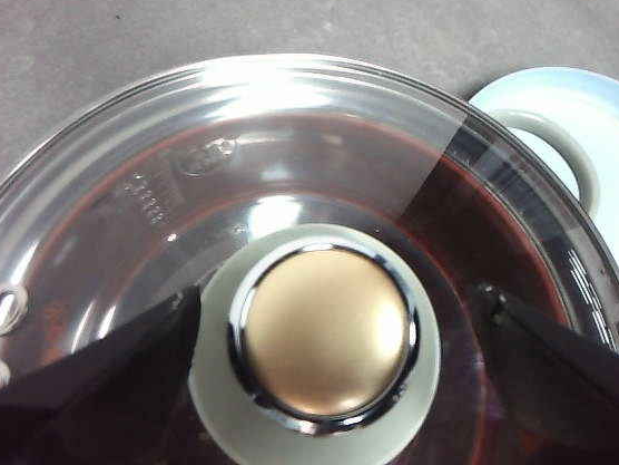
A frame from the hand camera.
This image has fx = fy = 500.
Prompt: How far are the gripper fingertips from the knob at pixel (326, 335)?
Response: The gap is 16 millimeters.

